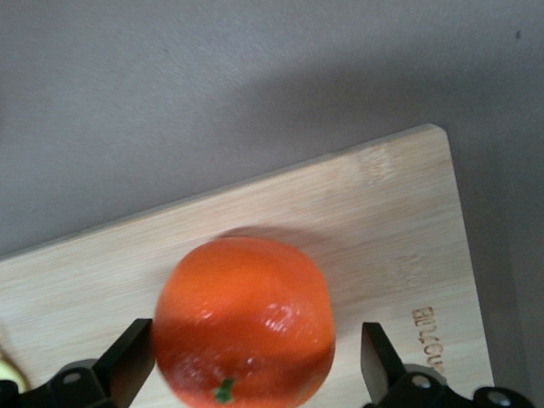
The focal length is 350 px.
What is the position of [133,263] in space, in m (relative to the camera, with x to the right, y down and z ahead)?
(-0.071, 0.031, 0.180)

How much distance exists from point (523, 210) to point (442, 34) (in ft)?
0.297

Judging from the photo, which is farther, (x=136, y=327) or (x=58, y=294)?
(x=58, y=294)

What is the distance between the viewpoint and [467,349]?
0.576 feet

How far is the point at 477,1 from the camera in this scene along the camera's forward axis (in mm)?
142

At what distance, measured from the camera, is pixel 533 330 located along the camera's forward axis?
0.182 meters

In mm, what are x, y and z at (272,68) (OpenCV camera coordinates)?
(0, -60, 157)

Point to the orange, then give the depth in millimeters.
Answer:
[244, 328], 122 millimeters

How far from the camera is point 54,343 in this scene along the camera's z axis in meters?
0.201

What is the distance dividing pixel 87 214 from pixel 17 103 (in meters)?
0.063

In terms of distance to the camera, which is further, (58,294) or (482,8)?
(58,294)

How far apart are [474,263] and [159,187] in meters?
0.164

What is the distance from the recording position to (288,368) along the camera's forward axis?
123 mm

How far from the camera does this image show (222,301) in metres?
0.126

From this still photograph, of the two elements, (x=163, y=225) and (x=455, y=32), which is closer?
(x=455, y=32)

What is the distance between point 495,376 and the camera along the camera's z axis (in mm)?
193

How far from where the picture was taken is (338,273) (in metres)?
0.170

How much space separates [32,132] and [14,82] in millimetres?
24
